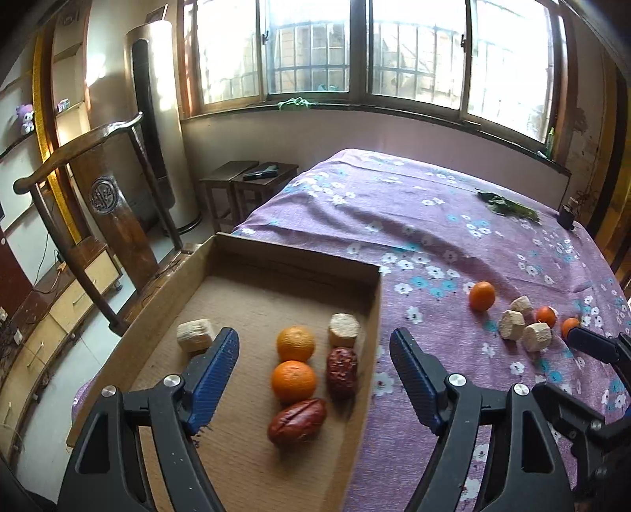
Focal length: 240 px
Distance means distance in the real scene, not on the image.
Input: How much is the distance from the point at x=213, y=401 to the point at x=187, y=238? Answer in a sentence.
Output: That's roughly 192.9cm.
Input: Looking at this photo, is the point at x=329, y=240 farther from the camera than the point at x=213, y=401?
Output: yes
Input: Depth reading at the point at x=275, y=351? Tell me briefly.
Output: Roughly 20.9cm from the viewpoint.
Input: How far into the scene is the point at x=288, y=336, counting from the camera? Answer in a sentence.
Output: It's roughly 19.1cm from the lens.
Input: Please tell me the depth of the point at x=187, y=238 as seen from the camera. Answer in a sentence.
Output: The point at x=187, y=238 sits about 172.5cm away.
